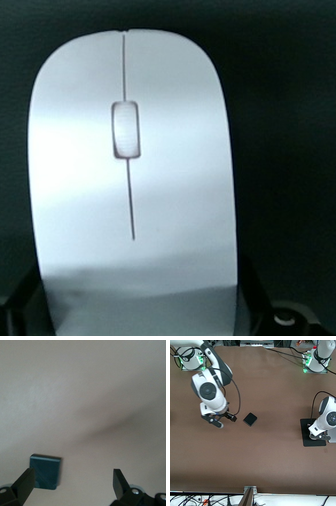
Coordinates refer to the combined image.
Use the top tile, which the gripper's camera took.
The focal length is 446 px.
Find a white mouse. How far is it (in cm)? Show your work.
Pixel: (134, 205)
Edge pixels: (31, 209), (234, 195)
Size in pixels = sqrt((234 - 31)^2 + (209 - 195)^2) = 203 px
Actual size: about 5.7 cm
Distance from the camera = focal length * actual size / size in pixels = 446 * 5.7 / 203 = 12.5 cm
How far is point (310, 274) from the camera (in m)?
0.15
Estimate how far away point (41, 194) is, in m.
0.12
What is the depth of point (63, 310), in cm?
13.2
